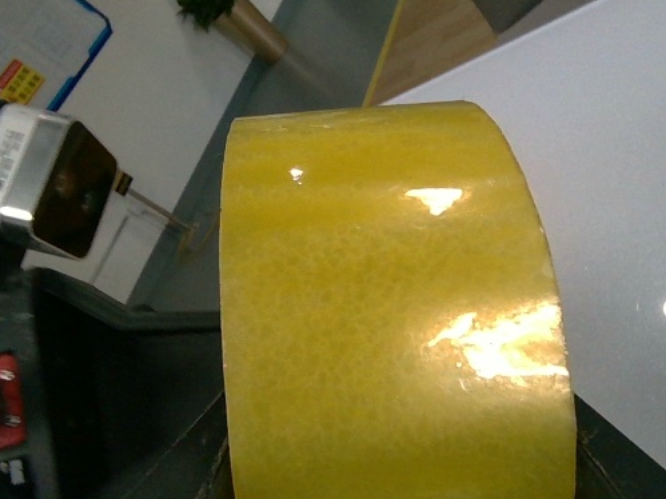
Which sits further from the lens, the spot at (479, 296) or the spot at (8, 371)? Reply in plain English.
Of the two, the spot at (8, 371) and the spot at (479, 296), the farther is the spot at (8, 371).
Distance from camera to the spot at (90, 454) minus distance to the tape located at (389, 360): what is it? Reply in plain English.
Depth-wise, the spot at (90, 454) exceeds the tape located at (389, 360) by 4.8 centimeters.
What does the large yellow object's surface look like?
Glossy with mottled speckles
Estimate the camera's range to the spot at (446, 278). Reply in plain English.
Measured from the camera, the spot at (446, 278) is 7.3 centimeters away.
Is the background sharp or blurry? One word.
Blurry
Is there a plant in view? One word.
Yes
